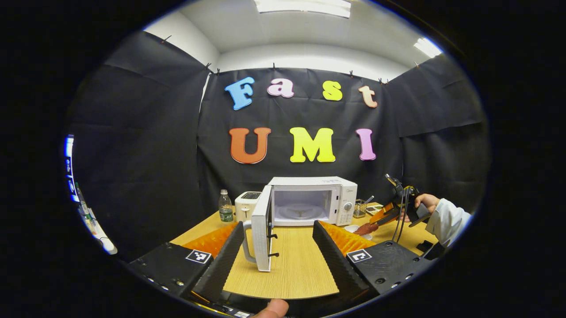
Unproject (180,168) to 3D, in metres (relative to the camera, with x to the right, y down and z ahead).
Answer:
(-0.662, 0.054, 0.758)

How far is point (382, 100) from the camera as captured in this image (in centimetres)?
100.3

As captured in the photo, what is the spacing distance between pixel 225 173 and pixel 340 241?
0.96m

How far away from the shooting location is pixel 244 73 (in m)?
1.02

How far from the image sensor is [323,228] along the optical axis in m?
0.12

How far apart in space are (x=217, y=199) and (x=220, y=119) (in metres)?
0.69

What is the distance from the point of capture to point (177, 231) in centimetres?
65.4

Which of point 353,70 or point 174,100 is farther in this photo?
point 353,70

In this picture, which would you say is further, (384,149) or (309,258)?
(384,149)

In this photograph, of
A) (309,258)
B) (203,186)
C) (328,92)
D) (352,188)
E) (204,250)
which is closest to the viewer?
(204,250)

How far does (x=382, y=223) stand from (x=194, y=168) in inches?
43.47

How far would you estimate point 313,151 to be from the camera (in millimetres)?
1008

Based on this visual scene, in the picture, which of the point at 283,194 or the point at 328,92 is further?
the point at 328,92

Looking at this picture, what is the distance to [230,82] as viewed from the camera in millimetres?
1006

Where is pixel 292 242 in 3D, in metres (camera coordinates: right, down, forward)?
(0.044, 0.350, 0.451)

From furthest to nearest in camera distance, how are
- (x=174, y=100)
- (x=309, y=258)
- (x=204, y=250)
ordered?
(x=174, y=100) → (x=309, y=258) → (x=204, y=250)

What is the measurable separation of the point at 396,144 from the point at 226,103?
1.54 metres

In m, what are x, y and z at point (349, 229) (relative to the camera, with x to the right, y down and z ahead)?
(0.287, 0.322, 0.477)

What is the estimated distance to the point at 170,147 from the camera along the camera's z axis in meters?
0.69

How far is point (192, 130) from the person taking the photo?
2.775 feet

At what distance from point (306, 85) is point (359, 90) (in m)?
0.52

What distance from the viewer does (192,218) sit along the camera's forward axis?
2.602 ft

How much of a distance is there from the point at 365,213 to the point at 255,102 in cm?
115.6
